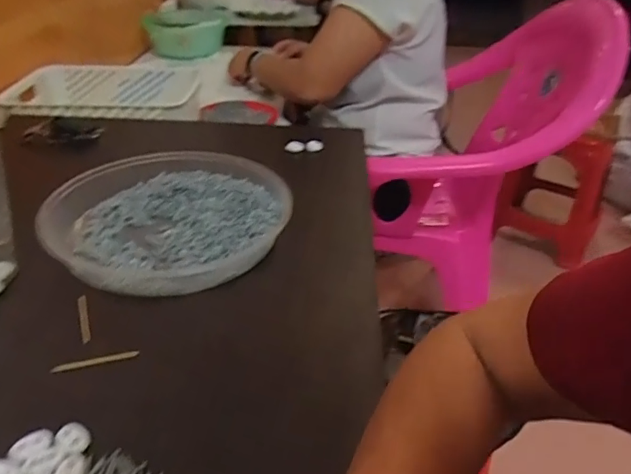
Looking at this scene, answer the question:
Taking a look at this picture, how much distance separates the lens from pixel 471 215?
121.6cm

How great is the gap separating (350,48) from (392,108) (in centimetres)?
14.9

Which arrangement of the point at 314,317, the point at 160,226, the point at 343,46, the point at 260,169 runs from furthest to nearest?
the point at 343,46, the point at 260,169, the point at 160,226, the point at 314,317

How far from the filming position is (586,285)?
264 millimetres

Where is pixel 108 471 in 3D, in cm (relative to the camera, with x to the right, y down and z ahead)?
(-12.3, 13.9, 30.5)

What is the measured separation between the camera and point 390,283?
1680 mm

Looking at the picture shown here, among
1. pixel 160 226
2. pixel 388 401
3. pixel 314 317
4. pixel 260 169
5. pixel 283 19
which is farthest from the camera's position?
pixel 283 19

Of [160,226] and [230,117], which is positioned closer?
[160,226]

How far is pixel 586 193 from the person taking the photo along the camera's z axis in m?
1.68

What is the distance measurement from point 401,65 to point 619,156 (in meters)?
1.33

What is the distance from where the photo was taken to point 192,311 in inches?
17.37

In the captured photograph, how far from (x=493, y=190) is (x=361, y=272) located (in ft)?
2.55

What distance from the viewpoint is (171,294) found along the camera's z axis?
0.44 meters

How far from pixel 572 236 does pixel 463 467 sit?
67.55 inches

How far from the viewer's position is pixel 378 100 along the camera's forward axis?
1.08 metres

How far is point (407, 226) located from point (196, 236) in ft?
2.40

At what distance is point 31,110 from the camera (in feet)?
2.71

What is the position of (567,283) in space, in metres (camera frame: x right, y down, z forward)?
(0.135, 0.025, 0.276)

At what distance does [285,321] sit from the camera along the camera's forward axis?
1.477 ft

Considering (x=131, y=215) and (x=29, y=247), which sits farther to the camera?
(x=131, y=215)

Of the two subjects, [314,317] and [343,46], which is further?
[343,46]

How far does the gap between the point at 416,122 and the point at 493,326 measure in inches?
33.35

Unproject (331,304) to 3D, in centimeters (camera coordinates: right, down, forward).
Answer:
(1.4, 6.1, 46.3)
